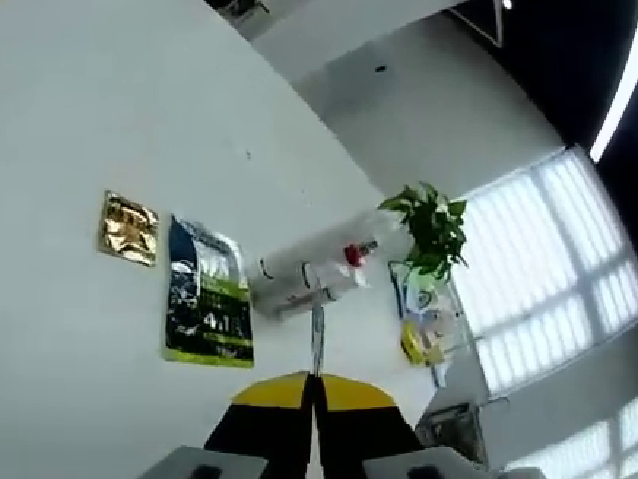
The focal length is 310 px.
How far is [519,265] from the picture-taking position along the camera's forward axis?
2.202 metres

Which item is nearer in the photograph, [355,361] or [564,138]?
[355,361]

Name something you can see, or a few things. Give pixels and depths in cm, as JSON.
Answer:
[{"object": "tube", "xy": [301, 276], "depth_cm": 33.3}, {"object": "potted plant", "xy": [432, 228], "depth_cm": 106.5}]

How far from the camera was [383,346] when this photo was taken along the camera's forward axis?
0.727m

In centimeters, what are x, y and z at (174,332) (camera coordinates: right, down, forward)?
(-12.6, 8.2, 24.2)

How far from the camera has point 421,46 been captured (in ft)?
9.465

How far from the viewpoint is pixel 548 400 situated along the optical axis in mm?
1784

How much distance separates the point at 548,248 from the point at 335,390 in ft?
9.191

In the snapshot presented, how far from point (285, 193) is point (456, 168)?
2.403 m

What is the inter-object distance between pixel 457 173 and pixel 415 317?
1961 millimetres

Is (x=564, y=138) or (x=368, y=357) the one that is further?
(x=564, y=138)

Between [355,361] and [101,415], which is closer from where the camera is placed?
[101,415]

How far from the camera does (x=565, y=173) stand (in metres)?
2.118

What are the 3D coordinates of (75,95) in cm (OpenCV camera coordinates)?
(-24.8, -14.6, 21.5)

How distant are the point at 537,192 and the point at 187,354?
291.6 centimetres

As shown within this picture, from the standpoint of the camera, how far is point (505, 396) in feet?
6.500

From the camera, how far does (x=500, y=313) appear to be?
2191 mm

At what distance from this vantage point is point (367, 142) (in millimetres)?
2925
